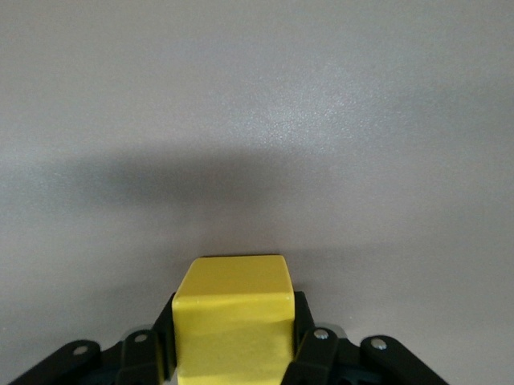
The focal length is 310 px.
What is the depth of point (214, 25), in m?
0.15
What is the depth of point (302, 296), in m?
0.15
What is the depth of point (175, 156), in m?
0.16
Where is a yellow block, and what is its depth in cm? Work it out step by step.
Position in the image: (233, 305)
Edges: (173, 320), (293, 320)
Size in the image = 293 − 173 = 120 px
True size ≈ 4.8 cm
Depth = focal length × true size / size in the image = 310 × 4.8 / 120 = 12.4 cm
